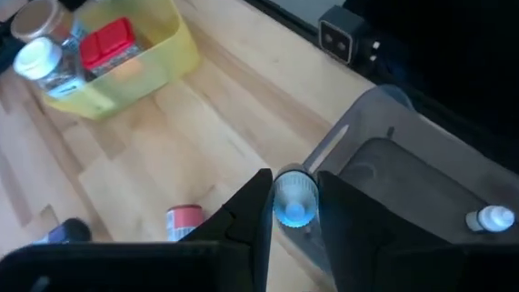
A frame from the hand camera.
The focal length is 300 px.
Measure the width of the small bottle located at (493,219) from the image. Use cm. 1.9 cm
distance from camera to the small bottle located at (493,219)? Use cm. 20.7 cm
